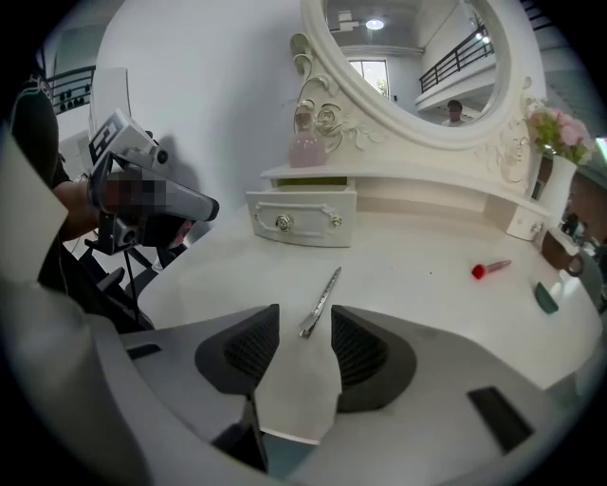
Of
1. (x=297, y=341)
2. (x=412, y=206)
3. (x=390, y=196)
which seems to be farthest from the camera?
(x=390, y=196)

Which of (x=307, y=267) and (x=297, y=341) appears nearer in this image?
(x=297, y=341)

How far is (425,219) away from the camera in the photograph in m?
0.24

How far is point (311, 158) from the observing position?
254mm

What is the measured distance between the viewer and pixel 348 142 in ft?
0.94

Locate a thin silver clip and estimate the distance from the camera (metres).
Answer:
(321, 299), 0.140 metres

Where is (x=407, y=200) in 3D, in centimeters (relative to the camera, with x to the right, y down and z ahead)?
(25.7, -9.6, 31.1)

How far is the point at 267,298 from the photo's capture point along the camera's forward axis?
0.480 ft

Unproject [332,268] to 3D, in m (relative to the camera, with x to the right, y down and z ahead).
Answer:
(0.033, 0.036, 0.173)

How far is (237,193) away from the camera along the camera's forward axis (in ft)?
1.70

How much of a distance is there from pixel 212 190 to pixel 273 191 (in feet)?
1.52

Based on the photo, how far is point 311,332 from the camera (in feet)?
0.37

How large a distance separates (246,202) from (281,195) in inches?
15.98

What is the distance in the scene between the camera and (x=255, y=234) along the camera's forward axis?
0.844 feet

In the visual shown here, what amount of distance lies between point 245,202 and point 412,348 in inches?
23.47

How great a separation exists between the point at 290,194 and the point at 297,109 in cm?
25.6

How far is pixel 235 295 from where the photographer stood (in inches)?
5.98

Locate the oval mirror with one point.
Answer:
(416, 65)

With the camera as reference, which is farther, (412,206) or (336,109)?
(412,206)
